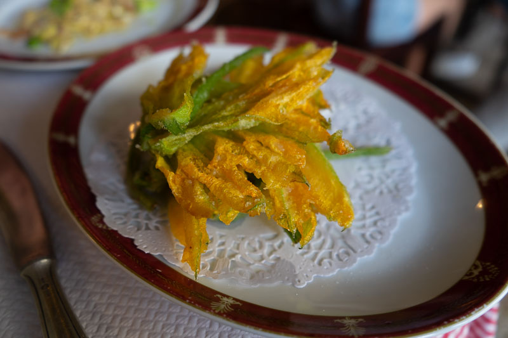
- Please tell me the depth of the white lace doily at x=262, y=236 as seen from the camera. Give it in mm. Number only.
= 328
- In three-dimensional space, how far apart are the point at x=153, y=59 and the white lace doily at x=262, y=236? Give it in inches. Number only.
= 6.5
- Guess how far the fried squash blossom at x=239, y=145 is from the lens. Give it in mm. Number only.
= 304
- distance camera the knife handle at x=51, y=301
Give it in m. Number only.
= 0.294
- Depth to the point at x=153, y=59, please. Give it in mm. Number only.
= 432
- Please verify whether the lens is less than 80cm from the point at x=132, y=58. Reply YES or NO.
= YES
